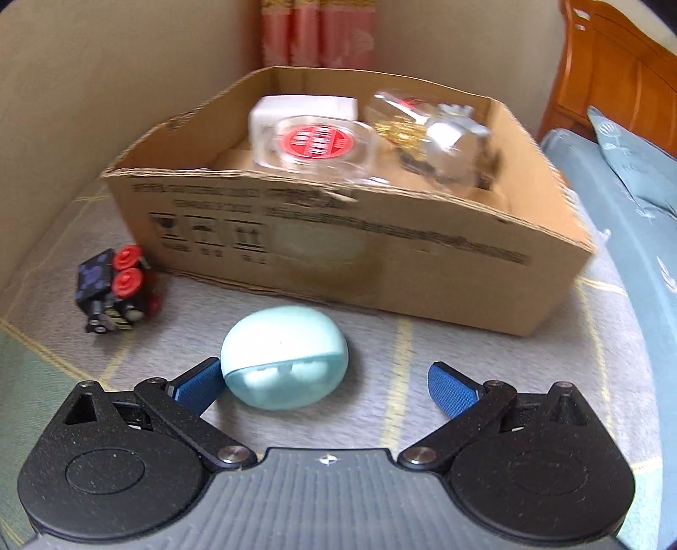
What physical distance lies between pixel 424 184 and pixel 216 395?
19.6 cm

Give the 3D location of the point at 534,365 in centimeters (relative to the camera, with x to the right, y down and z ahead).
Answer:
(12.0, 4.3, 15.1)

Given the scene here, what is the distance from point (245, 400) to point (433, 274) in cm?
9.7

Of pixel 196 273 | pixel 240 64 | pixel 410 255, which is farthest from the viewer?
pixel 240 64

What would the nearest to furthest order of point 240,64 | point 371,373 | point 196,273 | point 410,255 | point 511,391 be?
1. point 511,391
2. point 410,255
3. point 371,373
4. point 196,273
5. point 240,64

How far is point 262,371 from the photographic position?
0.114 m

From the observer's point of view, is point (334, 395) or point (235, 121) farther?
point (235, 121)

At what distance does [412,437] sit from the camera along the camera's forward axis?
5.14 inches

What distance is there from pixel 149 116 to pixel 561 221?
18.11 inches

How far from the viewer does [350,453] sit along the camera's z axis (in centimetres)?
5.8

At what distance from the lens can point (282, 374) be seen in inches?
4.50

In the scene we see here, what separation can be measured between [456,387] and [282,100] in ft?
0.815

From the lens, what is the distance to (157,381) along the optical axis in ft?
0.295

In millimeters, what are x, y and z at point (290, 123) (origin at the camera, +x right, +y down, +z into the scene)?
(-27, -123, 208)

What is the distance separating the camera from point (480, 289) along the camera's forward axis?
0.136 metres

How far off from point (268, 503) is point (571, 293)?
0.242m

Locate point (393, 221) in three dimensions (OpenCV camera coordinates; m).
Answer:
(0.026, -0.027, 0.119)

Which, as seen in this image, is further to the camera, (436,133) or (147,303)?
(436,133)

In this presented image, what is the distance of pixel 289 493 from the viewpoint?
0.152 feet

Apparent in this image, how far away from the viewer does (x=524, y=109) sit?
93.8 centimetres

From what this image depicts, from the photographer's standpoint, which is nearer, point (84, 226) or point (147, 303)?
point (147, 303)

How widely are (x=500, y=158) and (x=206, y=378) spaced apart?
28.3 cm

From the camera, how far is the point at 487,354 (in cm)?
15.6
